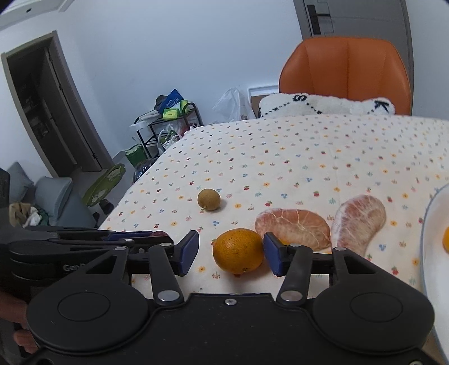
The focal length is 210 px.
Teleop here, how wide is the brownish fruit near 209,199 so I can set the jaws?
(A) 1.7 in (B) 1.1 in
B

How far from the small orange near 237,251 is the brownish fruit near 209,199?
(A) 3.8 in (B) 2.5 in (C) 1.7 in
A

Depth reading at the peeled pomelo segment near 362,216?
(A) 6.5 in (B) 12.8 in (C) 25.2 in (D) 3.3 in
A

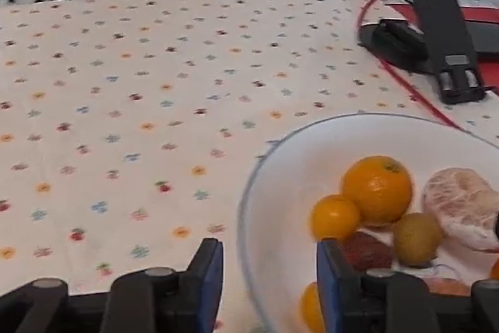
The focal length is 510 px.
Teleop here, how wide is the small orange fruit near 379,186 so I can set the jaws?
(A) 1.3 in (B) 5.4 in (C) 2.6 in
A

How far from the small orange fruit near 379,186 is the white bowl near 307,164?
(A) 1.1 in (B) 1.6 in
B

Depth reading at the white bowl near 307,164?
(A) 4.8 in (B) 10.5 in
B

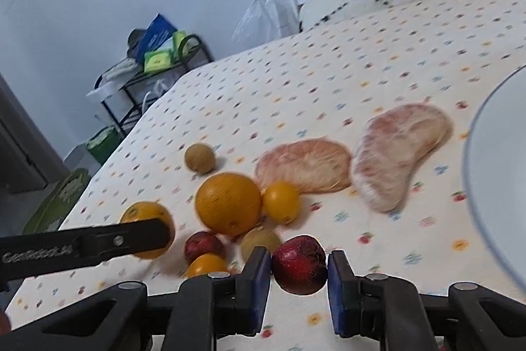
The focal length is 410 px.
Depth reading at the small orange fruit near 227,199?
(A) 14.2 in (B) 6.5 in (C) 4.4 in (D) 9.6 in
D

